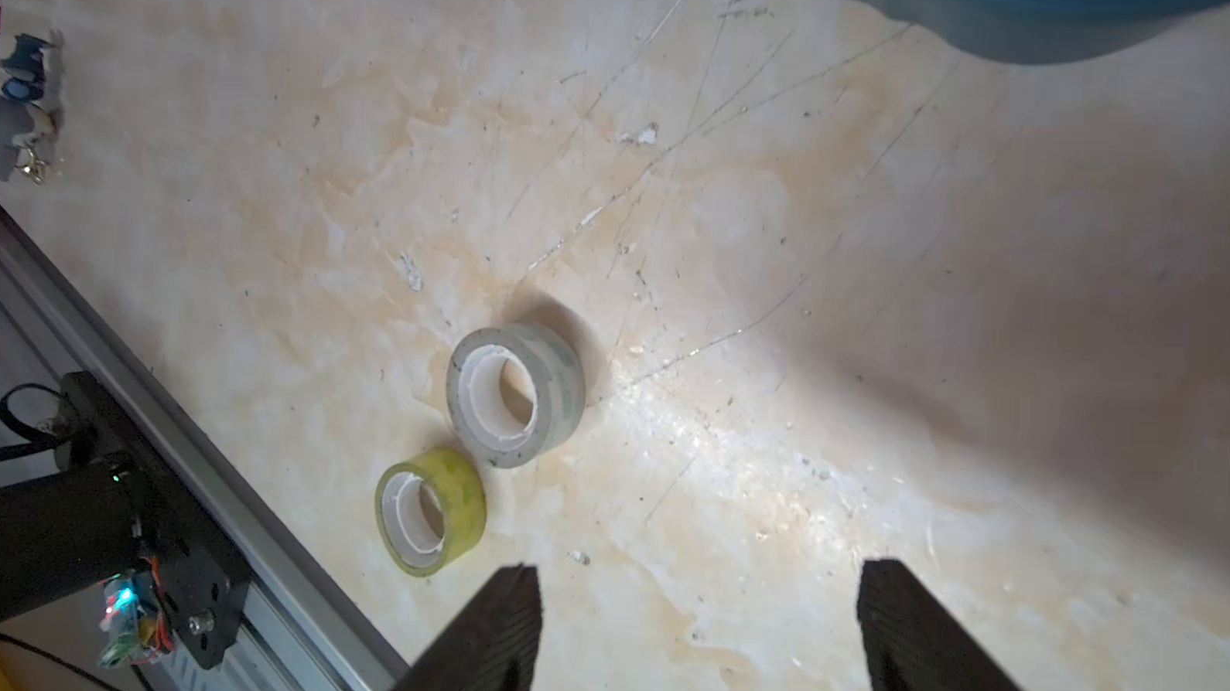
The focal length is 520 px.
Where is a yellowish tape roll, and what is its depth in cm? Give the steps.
Pixel: (417, 508)
Edge pixels: (380, 533), (483, 491)
Size in the image = √((483 − 380)² + (533 − 491)²) = 111 px
Real size ≈ 4.7 cm
Depth = focal length × real size / size in the image = 520 × 4.7 / 111 = 22.0 cm
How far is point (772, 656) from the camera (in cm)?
16.5
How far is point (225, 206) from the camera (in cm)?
26.7
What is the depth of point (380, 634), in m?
0.244
